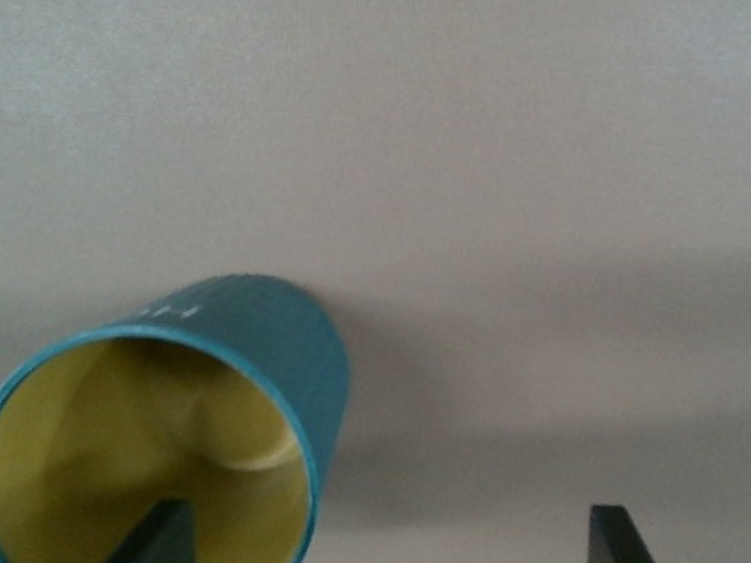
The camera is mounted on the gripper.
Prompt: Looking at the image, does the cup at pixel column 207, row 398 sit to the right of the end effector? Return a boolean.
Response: false

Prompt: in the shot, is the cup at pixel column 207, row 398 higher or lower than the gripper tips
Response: higher

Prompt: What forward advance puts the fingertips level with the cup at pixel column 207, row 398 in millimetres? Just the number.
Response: 97

